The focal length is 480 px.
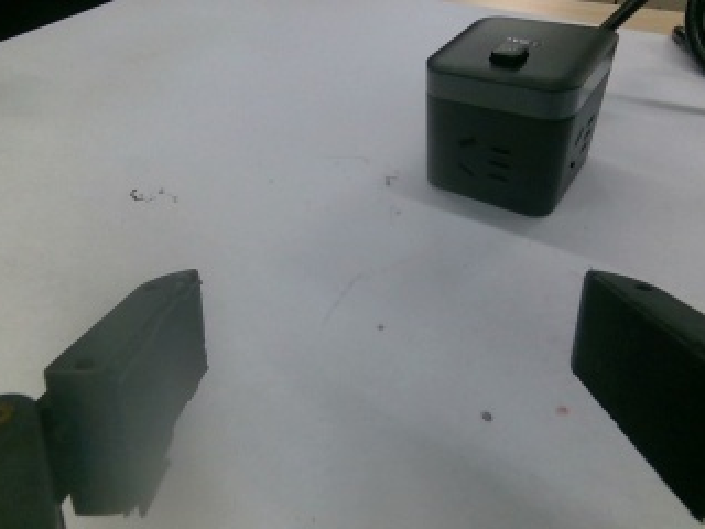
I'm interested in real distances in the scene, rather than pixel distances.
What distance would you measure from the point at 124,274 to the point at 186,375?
135 millimetres

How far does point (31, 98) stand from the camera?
0.35 m

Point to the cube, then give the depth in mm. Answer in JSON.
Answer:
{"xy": [521, 109], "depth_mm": 172}

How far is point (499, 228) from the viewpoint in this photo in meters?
0.20

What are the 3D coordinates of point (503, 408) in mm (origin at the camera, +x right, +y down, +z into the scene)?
(45, 43, 143)

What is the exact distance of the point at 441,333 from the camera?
164mm

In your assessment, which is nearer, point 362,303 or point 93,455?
point 93,455

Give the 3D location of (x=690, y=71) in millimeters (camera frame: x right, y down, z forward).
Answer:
(193, -110, 274)

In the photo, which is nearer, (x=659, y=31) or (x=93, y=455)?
(x=93, y=455)

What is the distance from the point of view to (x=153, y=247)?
214mm

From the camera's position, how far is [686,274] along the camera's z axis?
0.560 ft

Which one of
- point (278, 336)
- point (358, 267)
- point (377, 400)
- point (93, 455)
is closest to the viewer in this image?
point (93, 455)

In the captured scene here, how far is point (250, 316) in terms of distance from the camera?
0.18 metres

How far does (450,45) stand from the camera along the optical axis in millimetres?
194

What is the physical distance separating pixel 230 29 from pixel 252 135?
0.19 metres

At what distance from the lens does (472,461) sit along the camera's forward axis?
133mm

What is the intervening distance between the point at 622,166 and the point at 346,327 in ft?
0.49

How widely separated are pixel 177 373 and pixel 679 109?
278 millimetres
